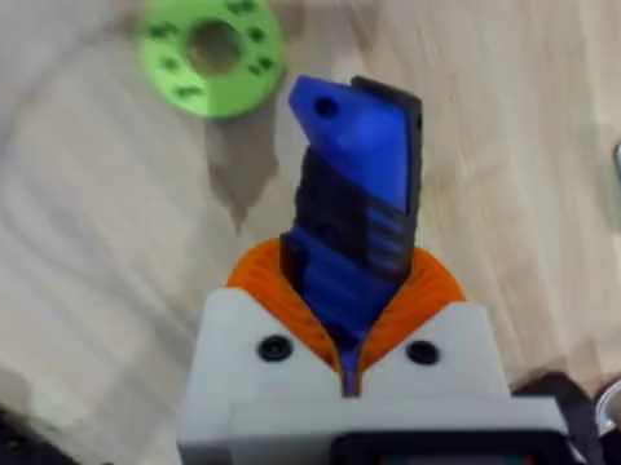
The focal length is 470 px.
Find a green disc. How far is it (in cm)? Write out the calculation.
Position in the image: (220, 94)
Edge pixels: (140, 58), (282, 58)
Apparent size = 282 − 140 = 142 px
True size ≈ 8.8 cm
Distance from the camera = focal length × true size ÷ apparent size = 470 × 8.8 ÷ 142 = 29.1 cm
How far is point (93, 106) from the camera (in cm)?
31.1
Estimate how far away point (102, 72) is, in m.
0.305
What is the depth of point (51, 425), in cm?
40.2
